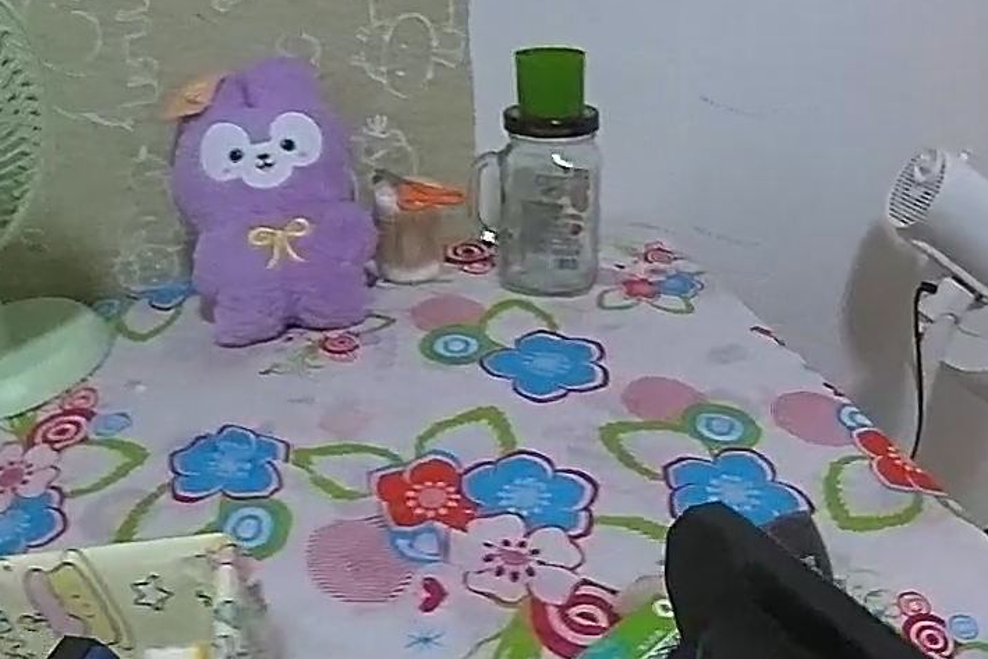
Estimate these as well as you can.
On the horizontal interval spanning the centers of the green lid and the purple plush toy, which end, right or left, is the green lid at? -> right
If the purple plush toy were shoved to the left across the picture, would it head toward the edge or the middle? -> the edge
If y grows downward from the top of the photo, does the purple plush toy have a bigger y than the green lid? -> yes
